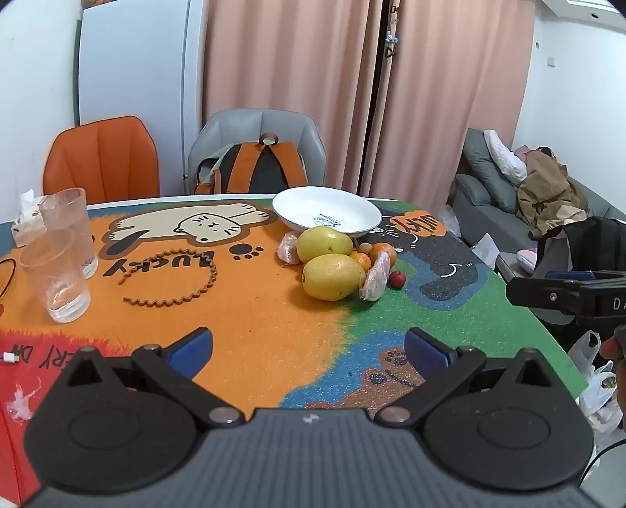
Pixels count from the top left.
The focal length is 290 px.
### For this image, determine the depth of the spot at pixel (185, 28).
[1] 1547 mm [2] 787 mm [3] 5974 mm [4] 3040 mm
2

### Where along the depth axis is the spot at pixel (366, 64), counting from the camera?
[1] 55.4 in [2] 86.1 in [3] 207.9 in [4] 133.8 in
1

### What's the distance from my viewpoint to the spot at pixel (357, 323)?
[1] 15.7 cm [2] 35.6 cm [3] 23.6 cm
2

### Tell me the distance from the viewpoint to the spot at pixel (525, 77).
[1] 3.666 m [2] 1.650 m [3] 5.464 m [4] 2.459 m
2

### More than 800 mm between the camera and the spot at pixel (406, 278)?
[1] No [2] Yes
1

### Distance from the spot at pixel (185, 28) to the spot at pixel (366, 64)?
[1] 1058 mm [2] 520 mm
1

